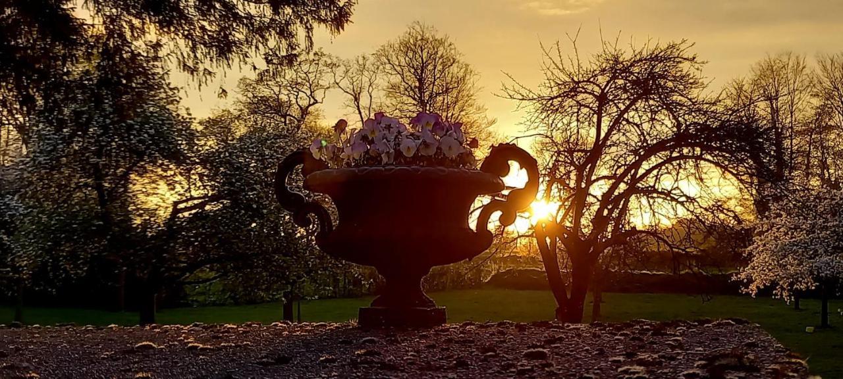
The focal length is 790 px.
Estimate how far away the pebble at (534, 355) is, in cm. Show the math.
Endpoints: (523, 354), (549, 354)
Real size ≈ 14.5 cm
Size in the image = 549 − 523 = 26 px
Distance from the camera = focal length × real size / size in the image = 790 × 14.5 / 26 = 440.6 cm
